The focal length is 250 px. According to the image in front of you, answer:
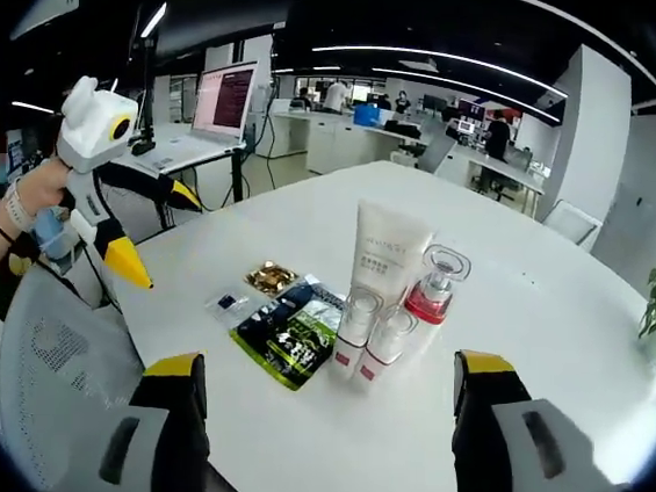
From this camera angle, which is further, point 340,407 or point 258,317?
point 258,317

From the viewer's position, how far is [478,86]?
12.372 feet

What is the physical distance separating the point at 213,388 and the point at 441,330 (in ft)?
1.006

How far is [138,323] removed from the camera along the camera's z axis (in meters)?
0.260

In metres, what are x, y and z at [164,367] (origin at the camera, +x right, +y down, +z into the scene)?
(-0.072, 0.053, 0.080)

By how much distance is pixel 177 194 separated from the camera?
9.71 inches

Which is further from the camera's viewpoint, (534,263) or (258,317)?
(534,263)

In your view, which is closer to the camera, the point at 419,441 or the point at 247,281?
the point at 419,441

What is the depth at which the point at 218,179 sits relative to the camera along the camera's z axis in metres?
1.803

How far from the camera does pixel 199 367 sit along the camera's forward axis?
91 mm

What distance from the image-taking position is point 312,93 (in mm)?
4549

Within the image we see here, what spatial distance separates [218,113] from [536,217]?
299.2cm

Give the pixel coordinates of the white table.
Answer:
(566, 317)

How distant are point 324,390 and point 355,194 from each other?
57.5 centimetres

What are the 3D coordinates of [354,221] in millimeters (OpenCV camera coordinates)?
(62, -58, 566)

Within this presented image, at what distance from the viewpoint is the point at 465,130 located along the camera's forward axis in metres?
3.789

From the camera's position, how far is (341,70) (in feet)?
14.880

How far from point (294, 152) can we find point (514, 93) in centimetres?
489.5
